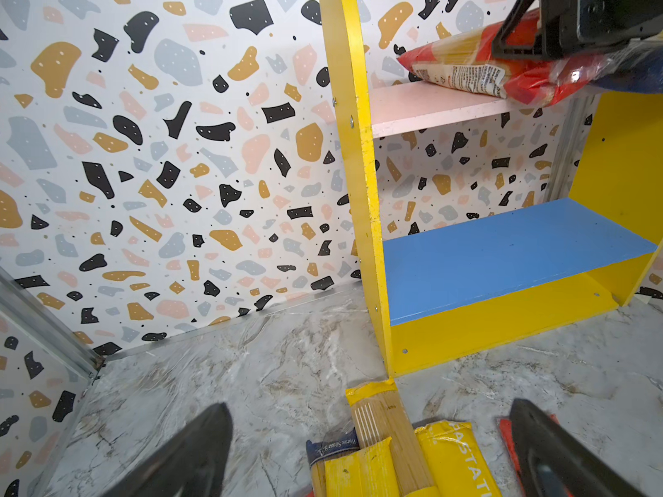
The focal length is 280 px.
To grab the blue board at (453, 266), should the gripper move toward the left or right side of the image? Right.
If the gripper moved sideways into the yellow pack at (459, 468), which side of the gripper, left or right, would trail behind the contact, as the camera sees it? Left.
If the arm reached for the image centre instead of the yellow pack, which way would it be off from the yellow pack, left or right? Left.
